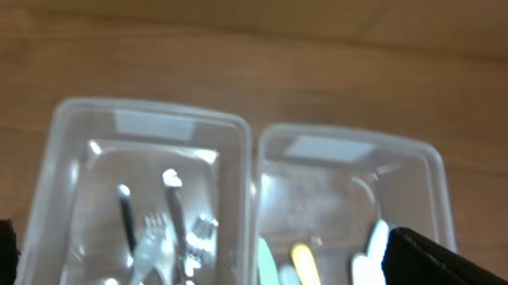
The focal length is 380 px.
<question>Compute the x-y correction (end-effector frame, no approach) needed to point the gripper at the fork at 148,247. Round it.</question>
<answer>Left by 6 cm, then down by 24 cm.</answer>
<question>Tell me how much farther the gripper must advance to line up with the fork at 148,247. Round it.</question>
<answer>22 cm.</answer>
